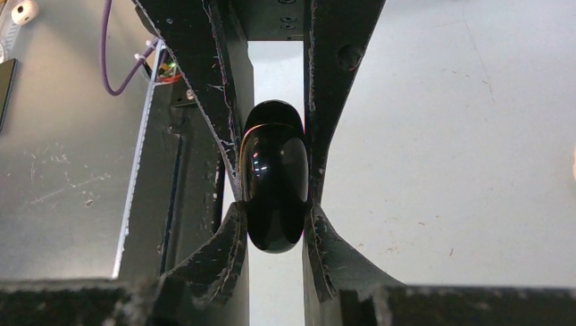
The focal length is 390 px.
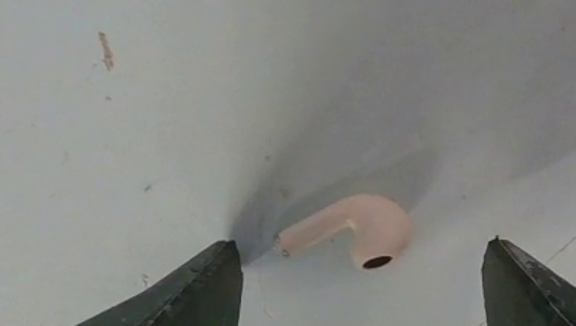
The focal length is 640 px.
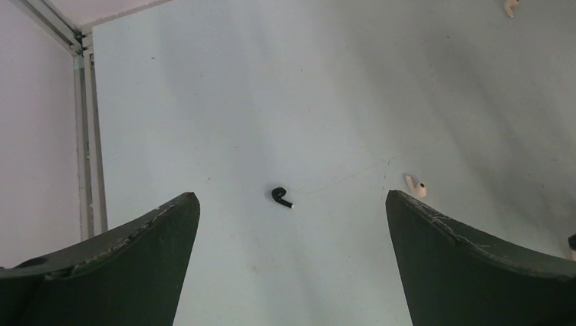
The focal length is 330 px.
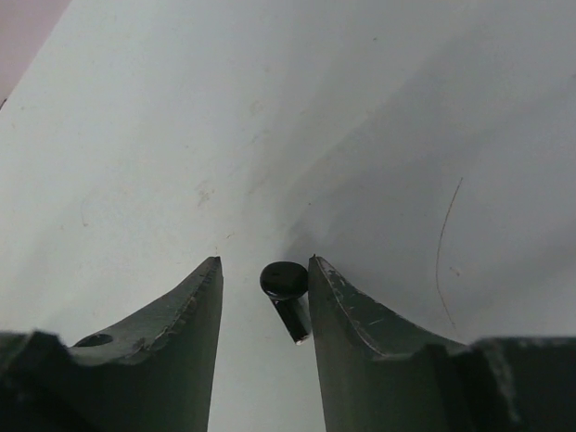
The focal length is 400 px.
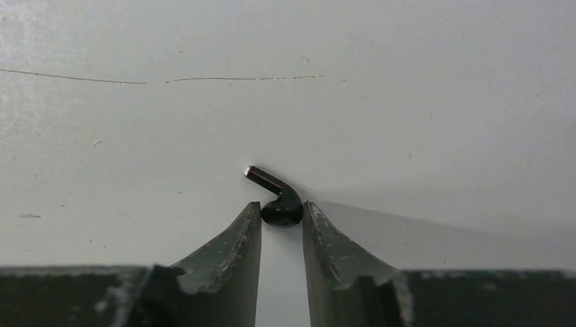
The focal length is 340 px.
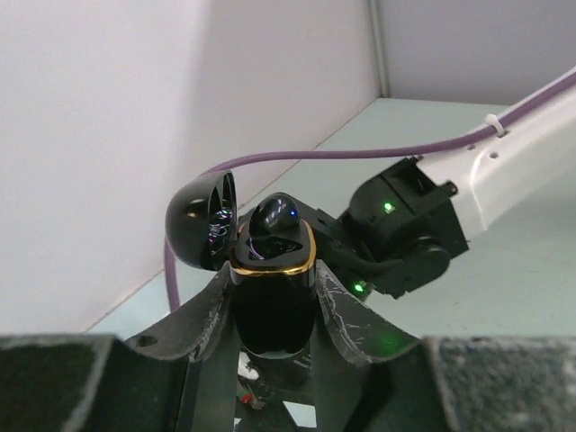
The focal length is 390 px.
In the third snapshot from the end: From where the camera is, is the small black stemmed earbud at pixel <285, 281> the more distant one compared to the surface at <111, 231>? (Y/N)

N

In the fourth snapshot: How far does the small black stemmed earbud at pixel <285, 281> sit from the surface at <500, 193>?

0.077 m

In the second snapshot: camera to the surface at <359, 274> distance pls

0.162 m

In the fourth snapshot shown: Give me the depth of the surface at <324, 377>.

0.109 m

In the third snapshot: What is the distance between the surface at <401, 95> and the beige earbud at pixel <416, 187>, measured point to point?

0.129 m

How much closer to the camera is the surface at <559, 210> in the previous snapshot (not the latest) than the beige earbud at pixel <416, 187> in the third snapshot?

0.245 m

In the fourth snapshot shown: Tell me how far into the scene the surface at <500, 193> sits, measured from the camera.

0.124 m

